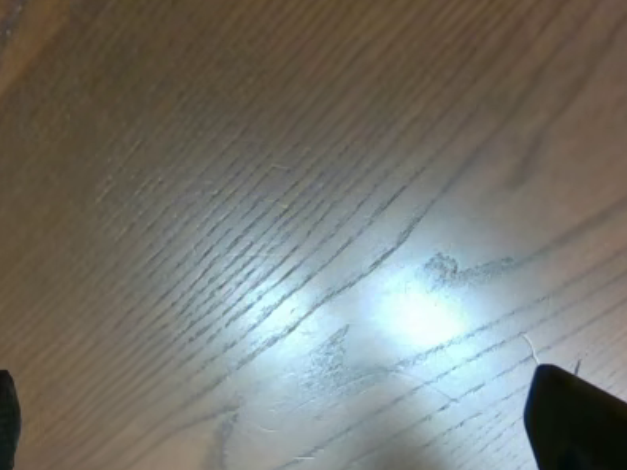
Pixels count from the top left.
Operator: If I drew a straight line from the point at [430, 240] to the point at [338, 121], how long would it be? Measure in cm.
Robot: My estimate is 7.1cm.
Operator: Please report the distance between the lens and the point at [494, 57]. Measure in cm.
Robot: The point at [494, 57] sits about 21.1cm away.
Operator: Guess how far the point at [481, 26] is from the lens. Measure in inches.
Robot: Depth: 8.1in.
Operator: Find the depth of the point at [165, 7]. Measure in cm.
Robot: It's 19.0cm away.
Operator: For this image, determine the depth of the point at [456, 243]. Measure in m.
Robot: It's about 0.242m away.
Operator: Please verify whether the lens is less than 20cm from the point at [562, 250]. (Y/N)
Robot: N
